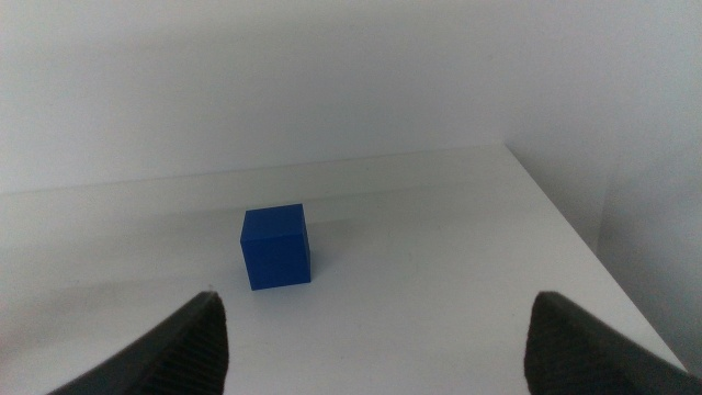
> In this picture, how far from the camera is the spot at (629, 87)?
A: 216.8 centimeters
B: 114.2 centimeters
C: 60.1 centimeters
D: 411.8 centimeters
C
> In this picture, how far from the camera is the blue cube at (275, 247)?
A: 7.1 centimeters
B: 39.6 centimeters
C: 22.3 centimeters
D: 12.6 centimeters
B
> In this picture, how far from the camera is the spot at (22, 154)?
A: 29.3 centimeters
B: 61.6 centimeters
B
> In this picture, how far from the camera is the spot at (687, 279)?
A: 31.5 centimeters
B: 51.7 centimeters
B
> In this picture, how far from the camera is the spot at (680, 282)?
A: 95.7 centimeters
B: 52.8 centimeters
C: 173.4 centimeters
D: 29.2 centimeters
B
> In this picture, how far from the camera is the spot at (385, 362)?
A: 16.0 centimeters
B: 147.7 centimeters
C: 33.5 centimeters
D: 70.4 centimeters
C
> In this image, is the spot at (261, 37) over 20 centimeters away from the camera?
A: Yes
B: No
A
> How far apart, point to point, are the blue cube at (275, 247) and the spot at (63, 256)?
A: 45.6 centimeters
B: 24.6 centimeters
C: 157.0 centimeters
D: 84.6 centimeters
B
